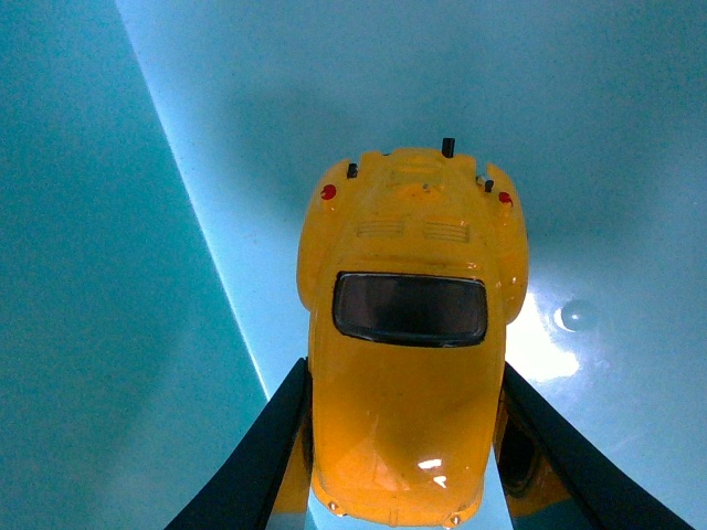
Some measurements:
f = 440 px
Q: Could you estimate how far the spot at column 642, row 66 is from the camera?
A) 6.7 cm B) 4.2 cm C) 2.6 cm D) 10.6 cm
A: D
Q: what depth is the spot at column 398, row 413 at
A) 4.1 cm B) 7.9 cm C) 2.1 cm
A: B
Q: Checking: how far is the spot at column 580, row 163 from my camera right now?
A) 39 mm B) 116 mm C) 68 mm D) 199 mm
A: B
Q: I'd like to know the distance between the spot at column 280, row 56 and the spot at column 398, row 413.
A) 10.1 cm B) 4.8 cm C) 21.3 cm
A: A
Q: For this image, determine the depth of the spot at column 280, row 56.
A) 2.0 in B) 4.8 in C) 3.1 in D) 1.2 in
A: B
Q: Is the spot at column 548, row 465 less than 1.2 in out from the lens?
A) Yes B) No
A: B
